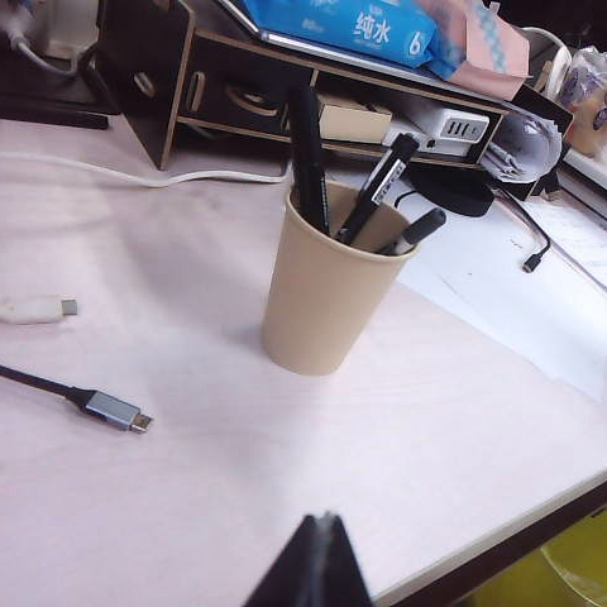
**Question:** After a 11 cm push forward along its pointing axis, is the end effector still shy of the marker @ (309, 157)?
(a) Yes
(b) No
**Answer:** a

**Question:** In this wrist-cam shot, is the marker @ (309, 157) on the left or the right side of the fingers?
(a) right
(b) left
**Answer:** b

